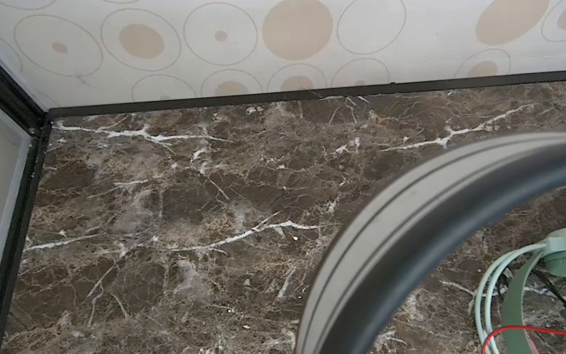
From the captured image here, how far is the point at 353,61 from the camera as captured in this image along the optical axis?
0.587 meters

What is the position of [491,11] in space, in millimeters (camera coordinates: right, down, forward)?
(315, -233, 521)

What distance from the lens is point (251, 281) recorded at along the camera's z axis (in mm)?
469

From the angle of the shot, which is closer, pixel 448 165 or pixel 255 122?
pixel 448 165

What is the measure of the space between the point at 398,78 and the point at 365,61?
80 millimetres

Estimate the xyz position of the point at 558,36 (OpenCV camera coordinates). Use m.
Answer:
(0.459, -0.219, 0.569)

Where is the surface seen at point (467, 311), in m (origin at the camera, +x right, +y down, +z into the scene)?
(0.236, 0.160, 0.445)

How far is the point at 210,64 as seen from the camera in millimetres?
567

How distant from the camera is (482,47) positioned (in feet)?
1.912

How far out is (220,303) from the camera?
0.458m

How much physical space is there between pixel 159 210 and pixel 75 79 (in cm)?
24.0

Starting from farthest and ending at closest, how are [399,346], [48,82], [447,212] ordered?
[48,82] → [399,346] → [447,212]

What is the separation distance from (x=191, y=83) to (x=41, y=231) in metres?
0.289

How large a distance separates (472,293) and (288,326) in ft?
0.792

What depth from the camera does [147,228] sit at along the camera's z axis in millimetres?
503

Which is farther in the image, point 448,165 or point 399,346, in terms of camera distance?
point 399,346

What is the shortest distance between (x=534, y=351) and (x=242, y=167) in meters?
0.435

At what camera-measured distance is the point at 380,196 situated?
0.273 feet

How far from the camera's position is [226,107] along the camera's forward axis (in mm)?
586

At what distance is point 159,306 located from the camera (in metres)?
0.459

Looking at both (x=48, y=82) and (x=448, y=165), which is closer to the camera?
(x=448, y=165)

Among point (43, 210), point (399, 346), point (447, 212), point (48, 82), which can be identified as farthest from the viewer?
point (48, 82)

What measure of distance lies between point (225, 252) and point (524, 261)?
40.4cm
